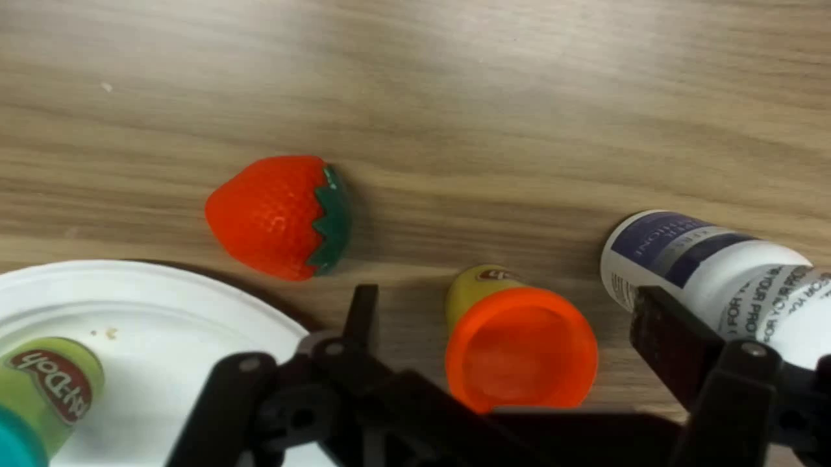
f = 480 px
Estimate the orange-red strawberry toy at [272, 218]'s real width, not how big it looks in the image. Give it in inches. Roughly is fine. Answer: 2 in
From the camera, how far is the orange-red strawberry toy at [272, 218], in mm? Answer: 153 mm
